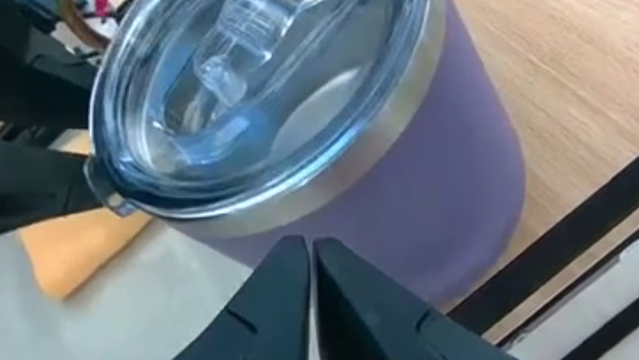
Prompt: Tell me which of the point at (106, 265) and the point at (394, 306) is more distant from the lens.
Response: point at (106, 265)

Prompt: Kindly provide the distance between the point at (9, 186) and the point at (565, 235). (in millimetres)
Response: 163

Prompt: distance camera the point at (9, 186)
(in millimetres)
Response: 161

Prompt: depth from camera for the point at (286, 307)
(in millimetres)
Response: 75

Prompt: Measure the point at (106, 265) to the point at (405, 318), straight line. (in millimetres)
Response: 475

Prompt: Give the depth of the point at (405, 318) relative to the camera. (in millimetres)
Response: 74

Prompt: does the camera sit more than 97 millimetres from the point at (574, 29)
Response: Yes

